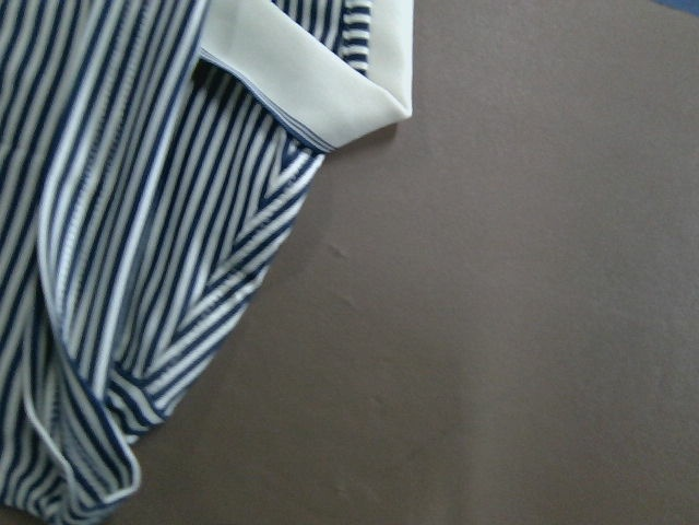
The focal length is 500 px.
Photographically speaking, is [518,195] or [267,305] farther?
[518,195]

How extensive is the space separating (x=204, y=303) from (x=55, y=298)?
5.1cm

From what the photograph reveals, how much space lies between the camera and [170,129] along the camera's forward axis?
0.646ft

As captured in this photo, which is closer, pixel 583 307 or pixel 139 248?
pixel 139 248

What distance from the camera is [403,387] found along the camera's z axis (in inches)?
7.98

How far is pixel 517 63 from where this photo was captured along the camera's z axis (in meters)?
0.230

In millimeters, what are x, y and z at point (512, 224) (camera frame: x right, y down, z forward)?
(70, -16, 219)

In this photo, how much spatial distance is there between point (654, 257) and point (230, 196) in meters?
0.187

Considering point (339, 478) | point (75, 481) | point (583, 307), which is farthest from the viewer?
point (583, 307)

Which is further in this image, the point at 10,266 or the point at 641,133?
the point at 641,133

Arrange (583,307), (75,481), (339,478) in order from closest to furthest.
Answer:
1. (75,481)
2. (339,478)
3. (583,307)

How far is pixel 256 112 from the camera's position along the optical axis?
0.204m

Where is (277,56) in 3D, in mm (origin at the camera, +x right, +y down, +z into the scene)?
(-30, -84, 206)

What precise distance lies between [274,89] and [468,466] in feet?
0.558

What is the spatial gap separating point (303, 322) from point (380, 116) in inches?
3.49

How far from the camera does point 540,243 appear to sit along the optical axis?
21.9 cm

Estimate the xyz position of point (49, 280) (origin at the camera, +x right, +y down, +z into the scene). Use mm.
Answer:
(-106, 7, 178)

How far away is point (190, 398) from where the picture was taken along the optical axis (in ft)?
0.628

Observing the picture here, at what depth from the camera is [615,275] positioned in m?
0.222

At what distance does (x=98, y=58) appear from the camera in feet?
0.642

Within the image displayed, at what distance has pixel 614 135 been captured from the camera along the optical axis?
0.761ft

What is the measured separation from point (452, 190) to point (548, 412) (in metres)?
0.101
